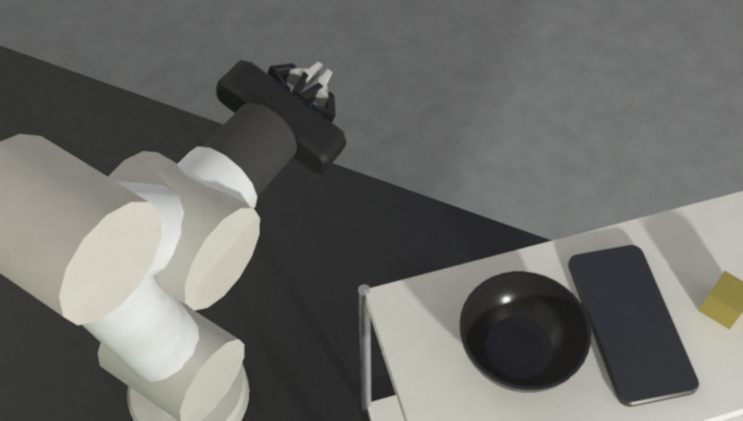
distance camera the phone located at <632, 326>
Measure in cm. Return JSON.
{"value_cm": 76.8}
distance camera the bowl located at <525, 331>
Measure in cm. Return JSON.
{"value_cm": 77.0}
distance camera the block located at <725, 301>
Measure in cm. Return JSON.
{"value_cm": 75.7}
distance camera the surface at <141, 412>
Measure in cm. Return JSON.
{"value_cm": 100.0}
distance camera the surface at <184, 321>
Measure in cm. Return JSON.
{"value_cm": 85.6}
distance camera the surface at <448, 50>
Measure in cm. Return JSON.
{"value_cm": 262.2}
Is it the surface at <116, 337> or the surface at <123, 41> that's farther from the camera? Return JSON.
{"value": "surface at <123, 41>"}
